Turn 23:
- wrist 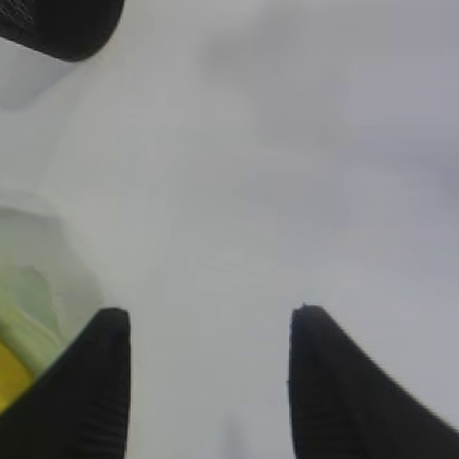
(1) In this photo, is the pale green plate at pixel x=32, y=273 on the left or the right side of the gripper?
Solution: Left.
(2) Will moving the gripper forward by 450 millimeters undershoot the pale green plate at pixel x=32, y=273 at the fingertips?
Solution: No.
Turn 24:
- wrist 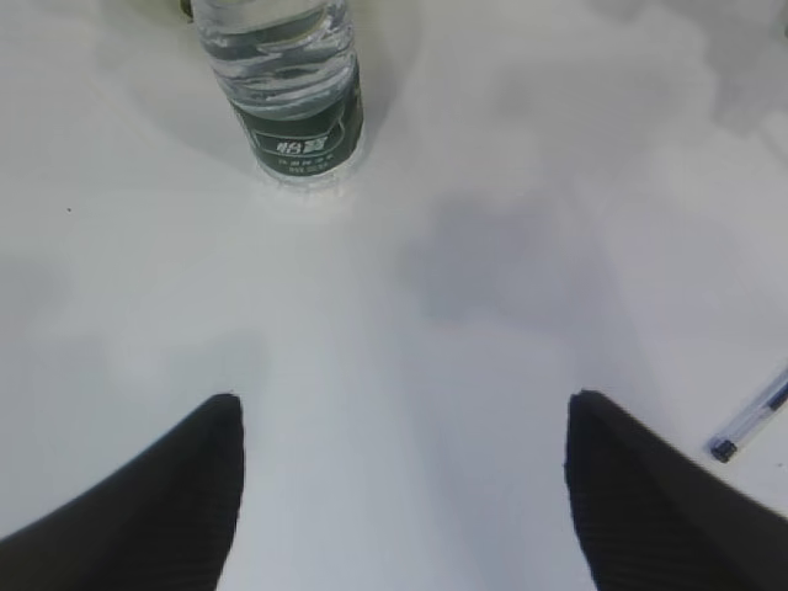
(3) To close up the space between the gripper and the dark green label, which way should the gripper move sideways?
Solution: Left.
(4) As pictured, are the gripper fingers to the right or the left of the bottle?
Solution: Right.
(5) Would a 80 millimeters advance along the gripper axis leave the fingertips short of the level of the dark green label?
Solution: Yes.
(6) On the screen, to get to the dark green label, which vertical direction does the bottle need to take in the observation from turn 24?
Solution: Down.
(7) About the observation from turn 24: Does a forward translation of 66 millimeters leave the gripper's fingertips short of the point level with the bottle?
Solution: Yes.
